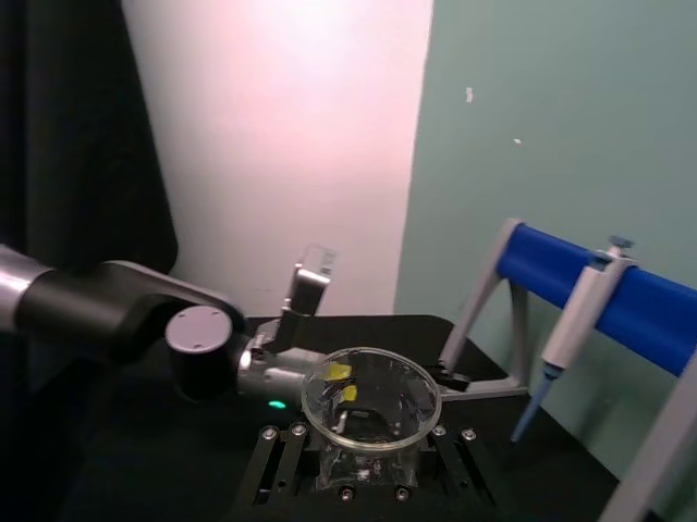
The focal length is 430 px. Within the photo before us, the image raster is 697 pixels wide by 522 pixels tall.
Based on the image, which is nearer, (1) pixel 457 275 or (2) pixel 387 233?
(1) pixel 457 275

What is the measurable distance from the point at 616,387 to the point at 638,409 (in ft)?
0.114

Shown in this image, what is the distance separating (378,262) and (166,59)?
694 mm

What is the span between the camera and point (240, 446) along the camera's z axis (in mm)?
498

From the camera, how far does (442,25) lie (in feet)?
3.096

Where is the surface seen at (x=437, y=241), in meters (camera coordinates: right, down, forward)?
(0.207, -0.044, 0.970)

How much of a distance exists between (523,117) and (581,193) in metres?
0.183

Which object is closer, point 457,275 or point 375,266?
point 457,275

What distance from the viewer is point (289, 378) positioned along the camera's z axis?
39.7 centimetres

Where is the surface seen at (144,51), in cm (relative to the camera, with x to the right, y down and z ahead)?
(-42.3, -44.1, 89.2)

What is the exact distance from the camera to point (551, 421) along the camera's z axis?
0.604 m

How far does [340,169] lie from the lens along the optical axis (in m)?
1.061

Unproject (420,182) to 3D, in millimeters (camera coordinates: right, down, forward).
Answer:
(184, -195, 1054)

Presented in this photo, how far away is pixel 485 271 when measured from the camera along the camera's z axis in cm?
57.8

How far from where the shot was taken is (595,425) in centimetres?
54.6

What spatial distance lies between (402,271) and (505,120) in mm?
525

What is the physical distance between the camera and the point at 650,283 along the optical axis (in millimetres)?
381

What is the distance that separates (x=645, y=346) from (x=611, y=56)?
37.5 cm

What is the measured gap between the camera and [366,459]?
0.142m

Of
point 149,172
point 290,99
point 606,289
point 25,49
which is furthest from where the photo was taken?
point 290,99

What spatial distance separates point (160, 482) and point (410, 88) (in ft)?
3.084

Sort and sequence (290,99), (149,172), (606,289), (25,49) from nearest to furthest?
(606,289)
(25,49)
(149,172)
(290,99)

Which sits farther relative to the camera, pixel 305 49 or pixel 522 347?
pixel 305 49
